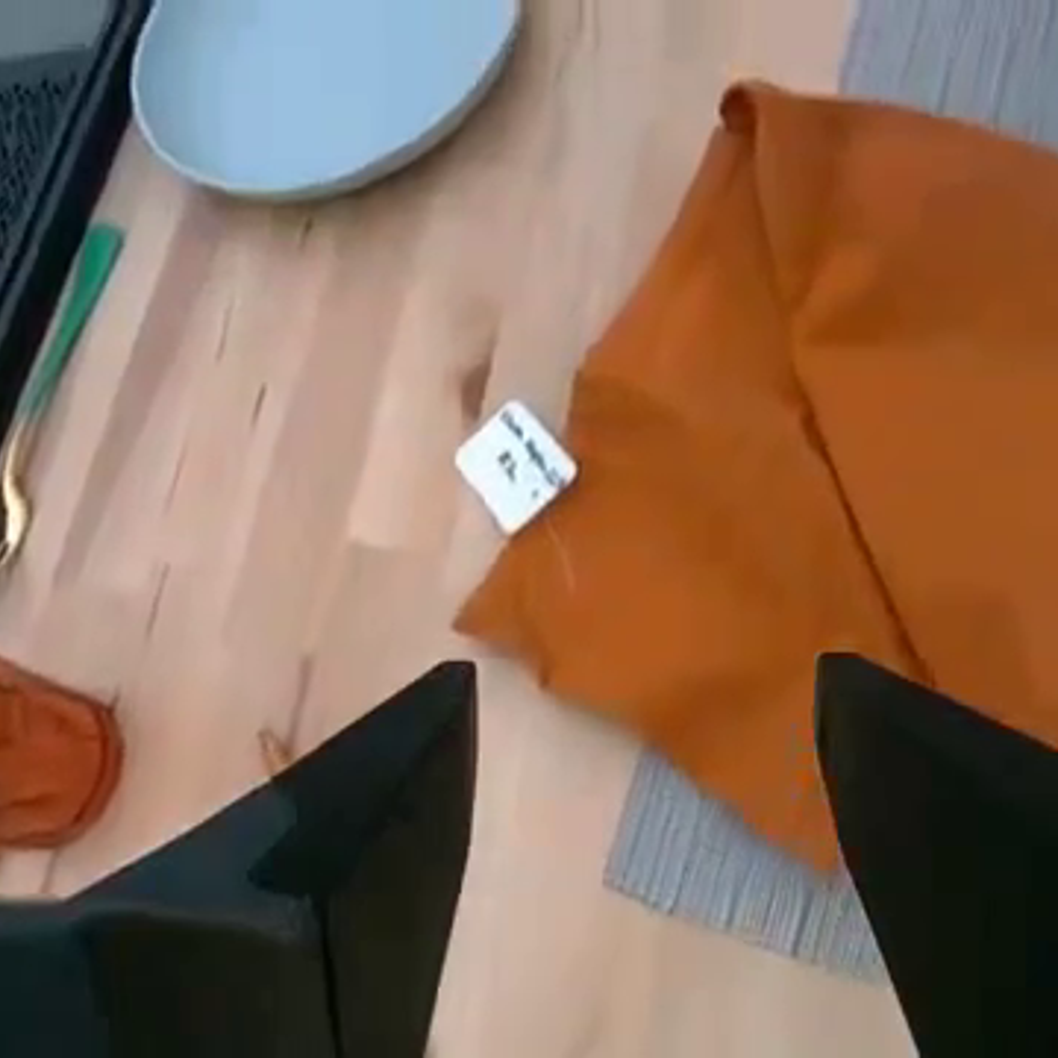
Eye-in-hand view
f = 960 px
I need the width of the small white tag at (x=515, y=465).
0.036 m
